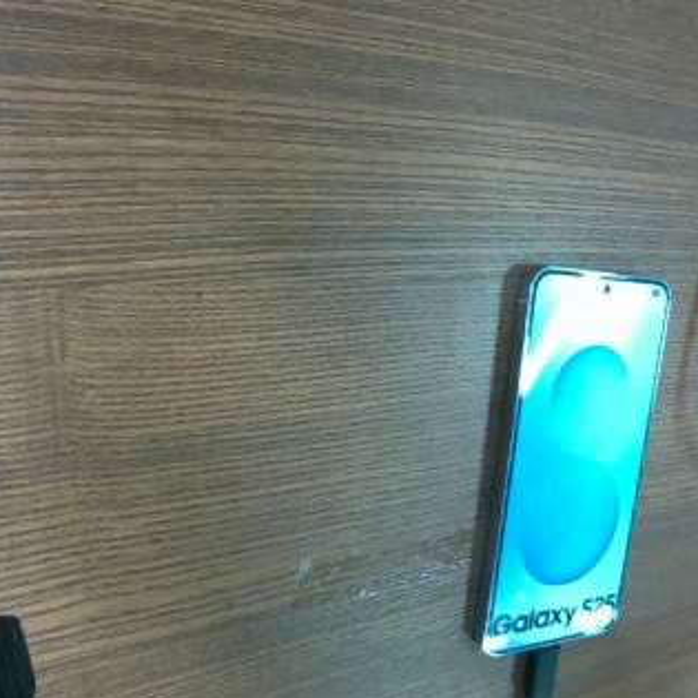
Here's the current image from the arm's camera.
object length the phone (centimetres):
14
